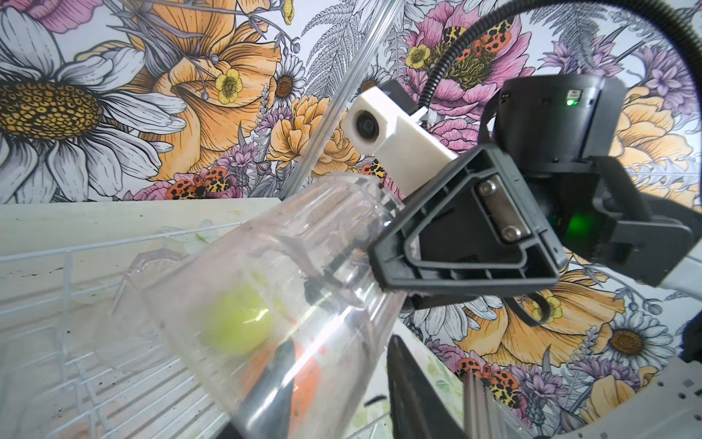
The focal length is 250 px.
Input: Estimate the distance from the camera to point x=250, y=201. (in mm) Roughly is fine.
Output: 695
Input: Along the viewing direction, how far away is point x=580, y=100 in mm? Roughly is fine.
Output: 148
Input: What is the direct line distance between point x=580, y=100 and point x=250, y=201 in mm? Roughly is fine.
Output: 679
